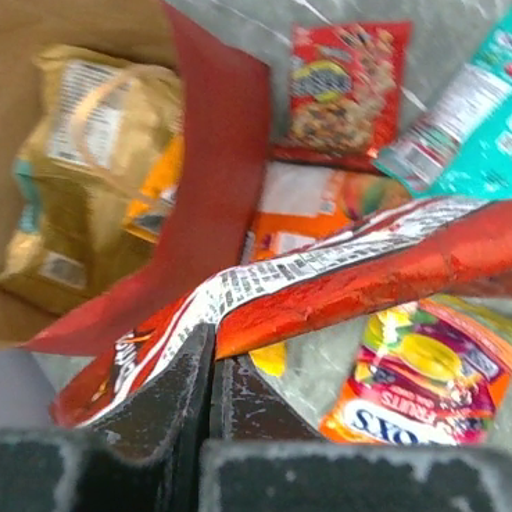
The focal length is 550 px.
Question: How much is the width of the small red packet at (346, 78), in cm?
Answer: 10.2 cm

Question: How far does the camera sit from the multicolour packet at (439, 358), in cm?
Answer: 45.1 cm

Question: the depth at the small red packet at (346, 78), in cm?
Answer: 49.5 cm

